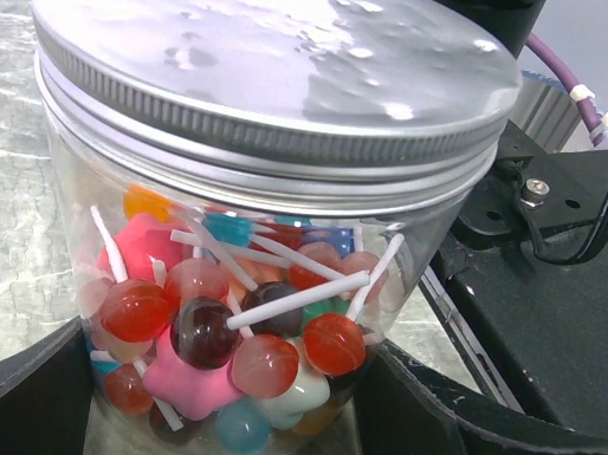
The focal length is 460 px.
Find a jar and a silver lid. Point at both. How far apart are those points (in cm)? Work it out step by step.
Jar: pixel (270, 156), depth ≈ 6.3 cm
Silver lid: pixel (328, 85), depth ≈ 6.6 cm
Difference across the image ≈ 1.4 cm
Depth difference = 6.6 − 6.3 = 0.3 cm
Distance = √(difference across the image² + depth difference²) = √(1.4² + 0.3²) = 1.4 cm
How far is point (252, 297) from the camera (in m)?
0.091
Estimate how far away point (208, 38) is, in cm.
7.2
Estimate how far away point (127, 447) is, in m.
0.133
